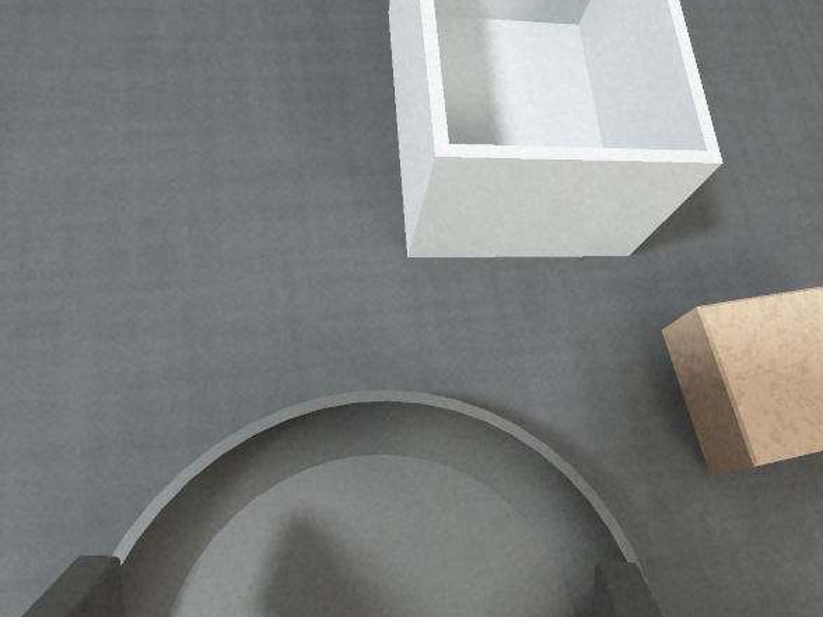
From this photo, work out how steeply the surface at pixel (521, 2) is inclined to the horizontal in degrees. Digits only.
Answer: 90
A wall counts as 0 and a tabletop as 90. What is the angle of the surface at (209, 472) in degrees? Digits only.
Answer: 10
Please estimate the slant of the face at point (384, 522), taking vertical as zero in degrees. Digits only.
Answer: 90
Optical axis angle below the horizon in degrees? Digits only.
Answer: 68
